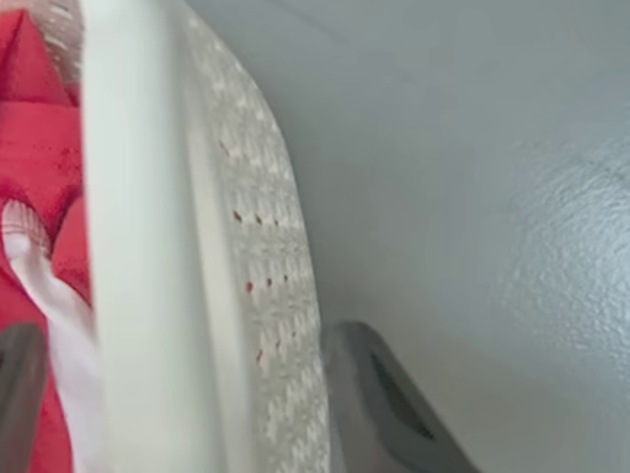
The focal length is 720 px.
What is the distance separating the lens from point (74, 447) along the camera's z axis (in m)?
0.153

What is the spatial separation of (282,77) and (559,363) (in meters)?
0.110

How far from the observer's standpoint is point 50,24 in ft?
0.573

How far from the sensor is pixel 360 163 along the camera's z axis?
0.698 feet

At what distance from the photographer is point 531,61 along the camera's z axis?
20.6cm

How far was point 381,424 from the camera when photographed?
0.088m

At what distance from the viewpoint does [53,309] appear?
0.529 ft

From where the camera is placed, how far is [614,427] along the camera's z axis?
0.205 meters

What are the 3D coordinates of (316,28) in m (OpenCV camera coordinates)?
(0.000, -0.060, 0.213)

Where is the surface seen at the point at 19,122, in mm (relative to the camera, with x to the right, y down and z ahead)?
(-75, -30, 176)

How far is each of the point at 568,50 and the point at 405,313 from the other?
3.16 inches

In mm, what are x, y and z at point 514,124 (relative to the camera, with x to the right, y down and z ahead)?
(52, -29, 207)

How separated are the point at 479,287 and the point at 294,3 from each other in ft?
0.315

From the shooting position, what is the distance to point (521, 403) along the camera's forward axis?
20.8 cm

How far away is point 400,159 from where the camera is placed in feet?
0.693

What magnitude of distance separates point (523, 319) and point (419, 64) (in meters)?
0.075
